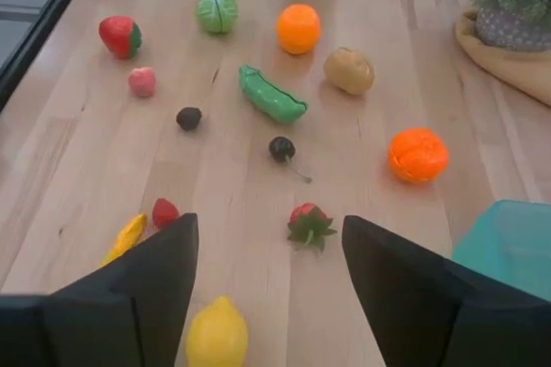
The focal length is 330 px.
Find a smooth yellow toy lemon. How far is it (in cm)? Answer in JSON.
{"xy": [217, 335], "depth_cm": 21.3}
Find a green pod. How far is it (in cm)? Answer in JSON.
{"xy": [272, 100], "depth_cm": 33.9}
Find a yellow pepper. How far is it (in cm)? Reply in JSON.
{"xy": [130, 234], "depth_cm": 27.9}
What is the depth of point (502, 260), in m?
0.226
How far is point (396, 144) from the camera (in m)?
0.306
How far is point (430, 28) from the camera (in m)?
0.436
